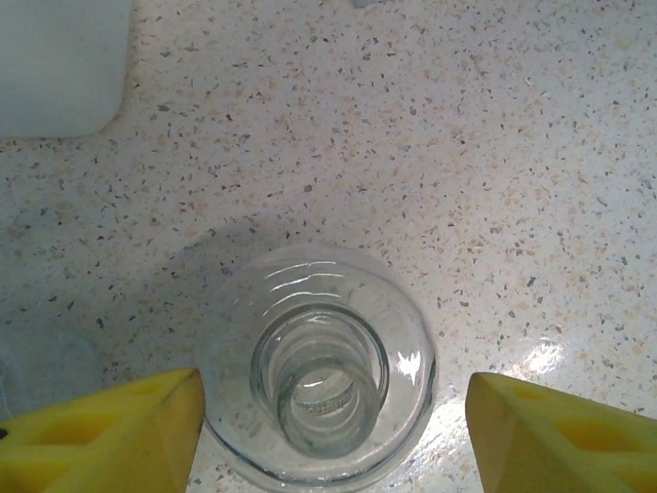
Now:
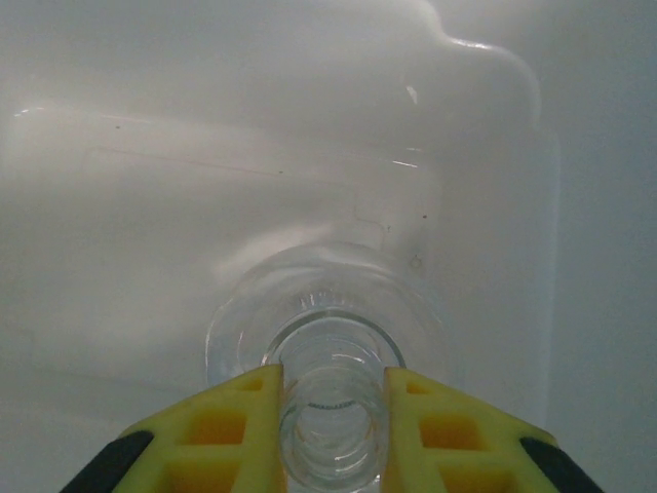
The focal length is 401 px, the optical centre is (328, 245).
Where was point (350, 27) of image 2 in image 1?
out of view
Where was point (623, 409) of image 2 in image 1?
[398, 49]
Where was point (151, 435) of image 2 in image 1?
on the gripper
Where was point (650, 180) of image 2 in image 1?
out of view
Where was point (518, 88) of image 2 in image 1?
out of view
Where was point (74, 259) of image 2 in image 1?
out of view
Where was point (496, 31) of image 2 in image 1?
out of view
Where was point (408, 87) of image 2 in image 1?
out of view
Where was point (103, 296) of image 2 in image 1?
out of view
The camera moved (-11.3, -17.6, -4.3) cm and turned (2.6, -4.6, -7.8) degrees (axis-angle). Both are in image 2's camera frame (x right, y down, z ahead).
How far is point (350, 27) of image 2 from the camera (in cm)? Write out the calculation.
Same point in image 1: out of view, so can't triangulate
Depth by eye ~ 26.9 cm
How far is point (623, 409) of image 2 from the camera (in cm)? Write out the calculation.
Same point in image 1: (398, 49)
Lens distortion: small
With the camera's turn undone = (398, 49) rotated by (-2.6, 4.6, 7.8) degrees = (455, 81)
Shift in y = 81 - 409 = -328 px
Pixels from centre = 81 - 245 = -164 px
Depth = (focal length * move down - pixels from centre * move ahead) / shift = (401 * (-17.6) - (-164) * (-4.3)) / (-328) = (-7057.6 - 705.2) / (-328) = -7762.8 / (-328) = 23.7 cm
